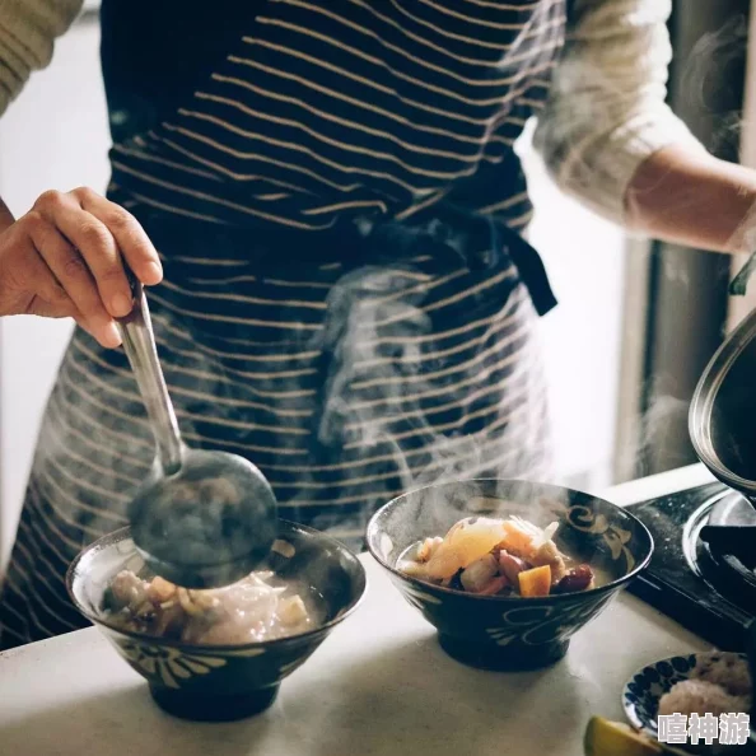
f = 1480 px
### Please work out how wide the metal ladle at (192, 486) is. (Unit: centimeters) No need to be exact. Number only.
8

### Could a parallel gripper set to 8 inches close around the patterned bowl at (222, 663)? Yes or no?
yes

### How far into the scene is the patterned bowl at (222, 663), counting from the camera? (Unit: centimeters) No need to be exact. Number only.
81

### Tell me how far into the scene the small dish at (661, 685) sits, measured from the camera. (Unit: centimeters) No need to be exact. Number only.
84

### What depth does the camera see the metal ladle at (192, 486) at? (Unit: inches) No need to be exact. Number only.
33

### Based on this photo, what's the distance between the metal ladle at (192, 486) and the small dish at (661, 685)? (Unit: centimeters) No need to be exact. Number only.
29

